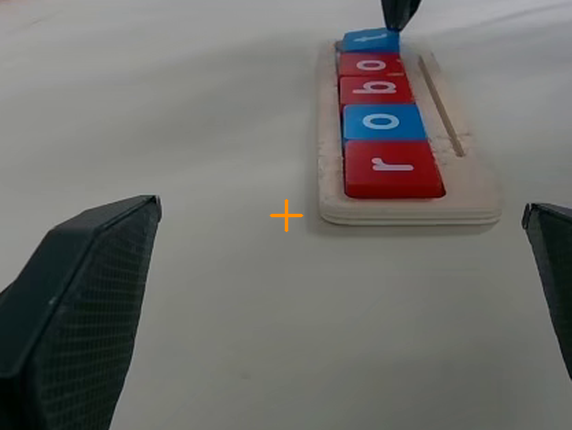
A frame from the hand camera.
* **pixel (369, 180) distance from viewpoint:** 0.19 meters.
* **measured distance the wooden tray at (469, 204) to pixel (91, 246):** 0.14 meters.
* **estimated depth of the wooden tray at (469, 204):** 0.18 meters.
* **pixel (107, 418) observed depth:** 0.08 meters.
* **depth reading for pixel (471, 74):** 0.27 meters.
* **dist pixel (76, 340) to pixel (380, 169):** 0.14 meters.
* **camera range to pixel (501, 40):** 0.31 meters.
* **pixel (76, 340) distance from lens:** 0.07 meters.
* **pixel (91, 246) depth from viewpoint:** 0.07 meters.
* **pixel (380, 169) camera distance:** 0.19 meters.
